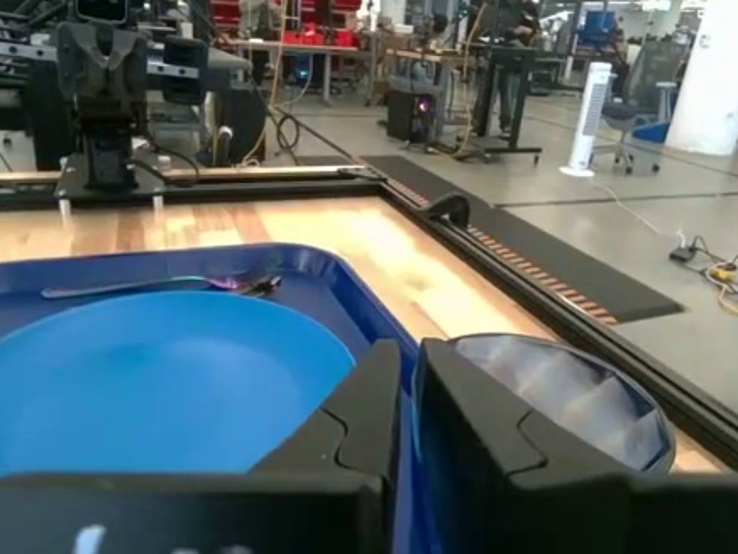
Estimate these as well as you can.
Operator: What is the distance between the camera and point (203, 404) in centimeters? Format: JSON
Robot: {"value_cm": 34.6}
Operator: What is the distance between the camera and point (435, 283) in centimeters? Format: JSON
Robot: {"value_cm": 55.1}
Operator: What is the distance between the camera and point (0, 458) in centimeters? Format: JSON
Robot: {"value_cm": 28.9}
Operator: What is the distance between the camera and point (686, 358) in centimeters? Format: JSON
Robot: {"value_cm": 223.8}
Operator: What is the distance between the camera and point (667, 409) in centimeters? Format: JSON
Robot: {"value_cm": 38.6}
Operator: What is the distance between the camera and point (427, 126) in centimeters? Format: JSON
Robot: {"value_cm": 512.3}
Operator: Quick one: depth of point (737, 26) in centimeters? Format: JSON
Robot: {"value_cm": 495.4}
